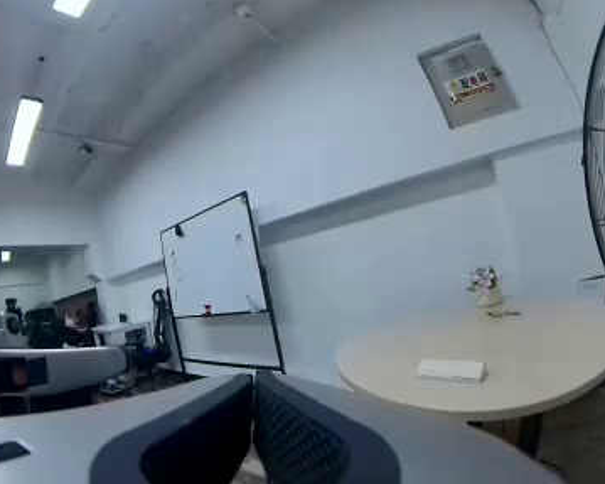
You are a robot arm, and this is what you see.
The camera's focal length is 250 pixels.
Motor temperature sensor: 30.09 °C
Q1. Depth estimate for pixel (78, 71), please. In m, please. Tell me briefly.
A1. The depth is 1.72 meters.

Q2. Is the distance from the camera to pixel (476, 371) greater than the distance to the wall box at (465, 78)? Reply YES or NO.
A2. NO

Q3. Tell me how far it is between the wall box at (465, 78) and pixel (243, 140). In m, please. Tell me briefly.
A3. Around 1.76 meters, point to point.

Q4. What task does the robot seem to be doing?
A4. No clear task is visible

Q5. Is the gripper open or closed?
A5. Closed, or nearly so

Q6. I want to know how far pixel (81, 301) is from the camera. In m, please. Tell me briefly.
A6. Pixel (81, 301) sits about 3.87 meters away.

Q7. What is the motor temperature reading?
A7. The motor temperature reading is 30.09 °C.

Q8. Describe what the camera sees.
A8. The view shows a white-walled indoor workspace with a round light-colored table holding a small potted flower arrangement and a flat white object. A whiteboard on a black frame leans near the wall, and a metal panel with warning labels is mounted higher up. Dark gripper fingers are at the bottom of the view, and more equipment is visible in the background on the left.

